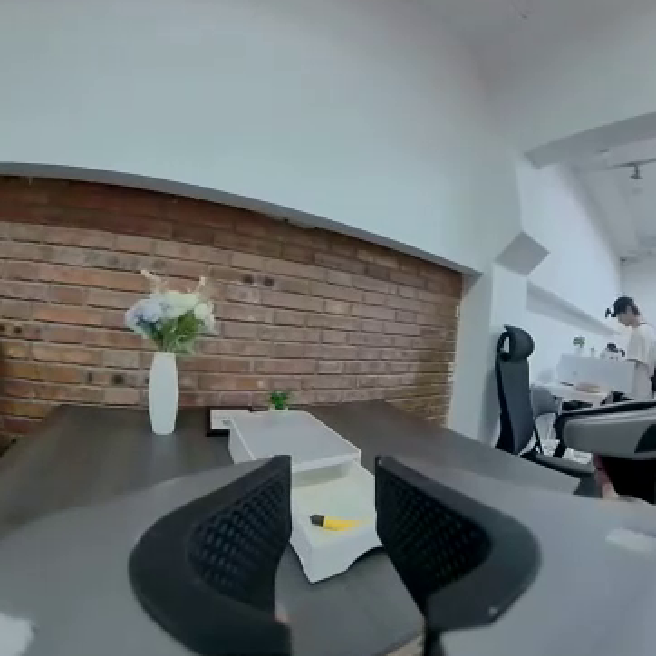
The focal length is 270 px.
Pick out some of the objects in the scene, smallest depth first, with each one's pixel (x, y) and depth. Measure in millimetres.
1. white box: [328, 477]; 480 mm
2. flower bouquet: [173, 319]; 588 mm
3. white vase: [164, 386]; 603 mm
4. black office chair: [519, 435]; 1084 mm

